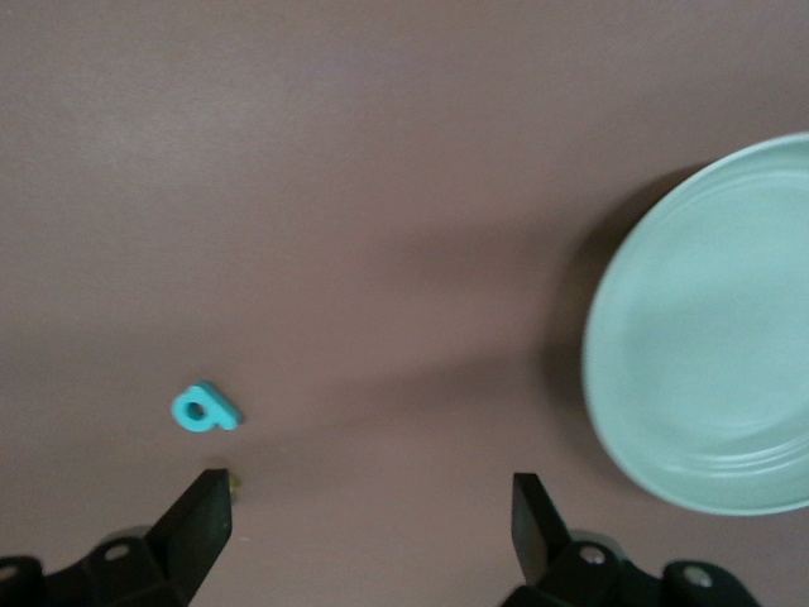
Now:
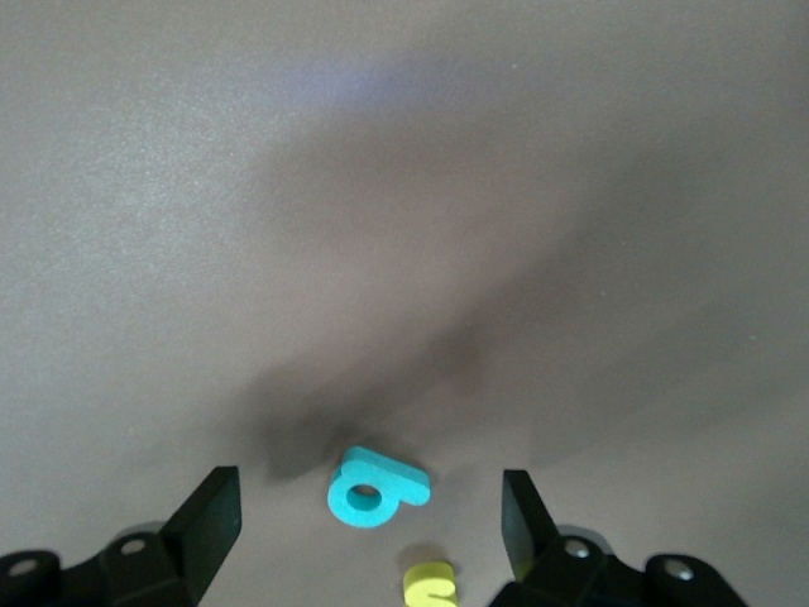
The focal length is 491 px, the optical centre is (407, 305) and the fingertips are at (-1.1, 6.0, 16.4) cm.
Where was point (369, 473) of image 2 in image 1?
[204, 398]
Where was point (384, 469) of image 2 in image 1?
[214, 400]
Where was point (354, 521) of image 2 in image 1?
[183, 423]
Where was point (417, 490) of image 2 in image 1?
[229, 420]
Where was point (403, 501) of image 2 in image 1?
[218, 424]
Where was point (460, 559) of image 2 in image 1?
[241, 475]
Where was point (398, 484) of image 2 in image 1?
[219, 413]
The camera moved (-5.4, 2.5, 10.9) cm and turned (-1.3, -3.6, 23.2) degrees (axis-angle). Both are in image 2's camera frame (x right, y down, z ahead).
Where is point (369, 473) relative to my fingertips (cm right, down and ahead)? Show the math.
Match in image 1: (204, 398)
Lens distortion: small
Corrected for the turn = (204, 398) rotated by (1.3, 3.6, -23.2) degrees = (288, 449)
Disparity in x = 288 - 369 = -81 px
Pixels from centre = 288 - 407 = -119 px
Depth = (focal length × move right - pixels from centre × move ahead) / disparity = (491 × (-5.4) - (-119) × 10.9) / (-81) = (-2651.4 - (-1297.1)) / (-81) = -1354.3 / (-81) = 16.7 cm
Right of the camera = (x - centre x) × depth / focal length = (369 - 407) × 16.7 / 491 = -1.3 cm
Down from the camera = (y - centre y) × depth / focal length = (473 - 305) × 16.7 / 491 = 5.7 cm
Offset = (right, down, depth) - fingertips = (-1.3, 5.7, 16.7) - (-1.1, 6.0, 16.4) = (-0.2, -0.3, 0.3) cm
Is that point where the fingertips would close? yes
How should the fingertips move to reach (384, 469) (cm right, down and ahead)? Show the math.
Match in image 1: (214, 400)
Lens distortion: small
Corrected for the turn = (214, 400) rotated by (1.3, 3.6, -23.2) degrees = (298, 448)
Disparity in x = 298 - 384 = -86 px
Pixels from centre = 298 - 407 = -109 px
Depth = (focal length × move right - pixels from centre × move ahead) / disparity = (491 × (-5.4) - (-109) × 10.9) / (-86) = (-2651.4 - (-1188.1)) / (-86) = -1463.3 / (-86) = 17.0 cm
Right of the camera = (x - centre x) × depth / focal length = (384 - 407) × 17.0 / 491 = -0.8 cm
Down from the camera = (y - centre y) × depth / focal length = (469 - 305) × 17.0 / 491 = 5.7 cm
Offset = (right, down, depth) - fingertips = (-0.8, 5.7, 17.0) - (-1.1, 6.0, 16.4) = (0.3, -0.3, 0.6) cm
Is that point where the fingertips would close? maybe
